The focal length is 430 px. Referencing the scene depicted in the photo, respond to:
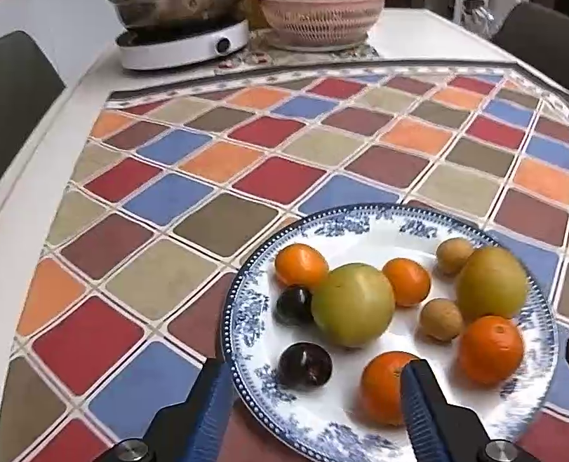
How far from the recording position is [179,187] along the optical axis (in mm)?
415

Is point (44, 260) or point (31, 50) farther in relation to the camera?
point (31, 50)

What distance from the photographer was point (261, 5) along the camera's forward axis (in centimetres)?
72.1

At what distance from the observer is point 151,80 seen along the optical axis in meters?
0.681

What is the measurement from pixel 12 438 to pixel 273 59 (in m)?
0.669

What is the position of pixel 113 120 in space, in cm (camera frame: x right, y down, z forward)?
(-24.3, -15.8, 56.5)

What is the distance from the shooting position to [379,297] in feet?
0.788

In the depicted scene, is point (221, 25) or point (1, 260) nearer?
point (1, 260)

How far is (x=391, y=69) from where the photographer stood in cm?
65.0

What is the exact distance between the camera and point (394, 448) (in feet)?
0.649

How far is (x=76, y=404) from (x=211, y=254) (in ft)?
0.510

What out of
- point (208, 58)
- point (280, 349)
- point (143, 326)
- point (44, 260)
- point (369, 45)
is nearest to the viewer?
point (280, 349)

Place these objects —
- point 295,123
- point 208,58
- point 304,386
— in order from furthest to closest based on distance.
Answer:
point 208,58
point 295,123
point 304,386

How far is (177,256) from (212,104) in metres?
0.298

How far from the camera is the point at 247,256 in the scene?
13.12 inches

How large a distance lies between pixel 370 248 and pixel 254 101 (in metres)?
0.324

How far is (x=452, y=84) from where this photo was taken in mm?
601

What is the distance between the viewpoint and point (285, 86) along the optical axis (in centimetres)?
60.0

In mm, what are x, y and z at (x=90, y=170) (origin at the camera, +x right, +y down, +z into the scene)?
(-224, -72, 461)

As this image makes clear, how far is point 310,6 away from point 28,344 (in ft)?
2.024

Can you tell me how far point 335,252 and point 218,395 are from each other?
0.721 feet

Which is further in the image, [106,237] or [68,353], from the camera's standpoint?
[106,237]

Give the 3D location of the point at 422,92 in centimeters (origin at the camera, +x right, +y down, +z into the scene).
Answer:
(19.2, -19.8, 56.8)
